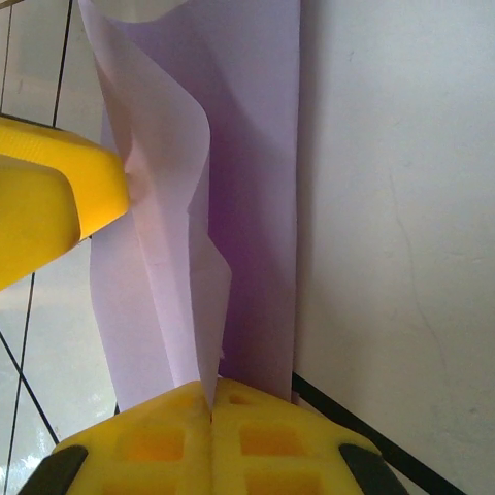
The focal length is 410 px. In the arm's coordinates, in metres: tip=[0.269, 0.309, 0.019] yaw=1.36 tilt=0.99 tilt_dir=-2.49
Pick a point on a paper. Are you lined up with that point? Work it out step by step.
Paper: pixel (225, 71)
Where the gripper would land if lowered straight down: (237, 395)
Offset right in the image: about 0.005 m (measured parallel to the ground, though from here the point appears left of the landing spot)
Offset up in the image: about 0.079 m
Image right, in the arm's axes = (cos(yaw), sin(yaw)) = (cos(1.36), sin(1.36)) = (0.209, 0.978)
Image up, in the arm's axes = (-sin(yaw), cos(yaw)) = (-0.978, 0.209)
Move = offset right * image right + offset up * image up = 0.005 * (0.209, 0.978) + 0.079 * (-0.978, 0.209) = (-0.076, 0.021) m
Goal = tip + move = (0.269, 0.309) + (-0.076, 0.021) = (0.193, 0.330) m
Distance to move = sqrt((-0.076)^2 + 0.021^2) = 0.079 m
Lined up (within 0.02 m)? 0.079 >= 0.02, so no
